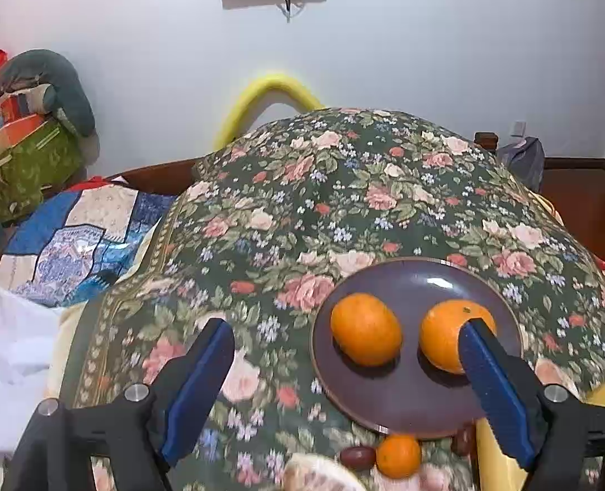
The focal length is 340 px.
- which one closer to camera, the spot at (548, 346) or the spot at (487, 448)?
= spot at (487, 448)
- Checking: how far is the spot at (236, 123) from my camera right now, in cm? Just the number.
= 143.8
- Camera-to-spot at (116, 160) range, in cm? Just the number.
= 151.5
